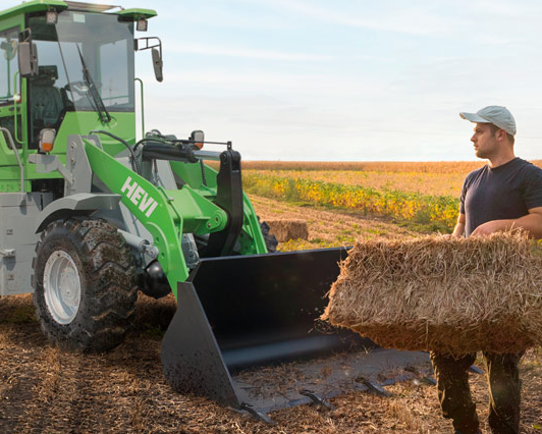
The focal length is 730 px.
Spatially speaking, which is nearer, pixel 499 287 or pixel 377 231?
pixel 499 287

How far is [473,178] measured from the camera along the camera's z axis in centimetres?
440

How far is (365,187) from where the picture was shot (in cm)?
2531

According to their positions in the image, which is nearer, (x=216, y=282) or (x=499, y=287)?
(x=499, y=287)

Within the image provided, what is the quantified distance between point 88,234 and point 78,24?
266cm

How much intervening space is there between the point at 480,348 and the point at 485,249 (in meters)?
0.55

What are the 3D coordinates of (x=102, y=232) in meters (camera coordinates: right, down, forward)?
(-1.51, 0.14, 6.46)

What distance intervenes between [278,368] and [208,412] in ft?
3.41

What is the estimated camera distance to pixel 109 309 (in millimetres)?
6279

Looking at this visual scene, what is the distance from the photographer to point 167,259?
20.2 feet

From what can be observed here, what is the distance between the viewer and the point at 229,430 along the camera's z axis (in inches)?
189

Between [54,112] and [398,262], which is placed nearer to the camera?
[398,262]

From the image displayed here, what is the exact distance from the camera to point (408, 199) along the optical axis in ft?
67.3

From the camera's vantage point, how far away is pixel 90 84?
782cm

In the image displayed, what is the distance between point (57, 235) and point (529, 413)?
4.34 meters

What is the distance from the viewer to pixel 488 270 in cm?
393

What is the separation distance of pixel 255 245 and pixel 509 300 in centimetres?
372

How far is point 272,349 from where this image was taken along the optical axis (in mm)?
6182

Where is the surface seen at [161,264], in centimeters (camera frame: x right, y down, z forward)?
(-93, 40, 616)

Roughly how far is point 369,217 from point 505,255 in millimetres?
16862

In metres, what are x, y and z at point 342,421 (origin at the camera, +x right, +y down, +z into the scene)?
(0.50, 1.41, 4.96)

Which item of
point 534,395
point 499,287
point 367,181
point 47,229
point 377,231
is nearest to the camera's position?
point 499,287

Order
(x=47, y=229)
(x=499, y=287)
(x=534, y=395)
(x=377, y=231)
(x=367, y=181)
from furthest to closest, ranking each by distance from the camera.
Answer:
(x=367, y=181) → (x=377, y=231) → (x=47, y=229) → (x=534, y=395) → (x=499, y=287)
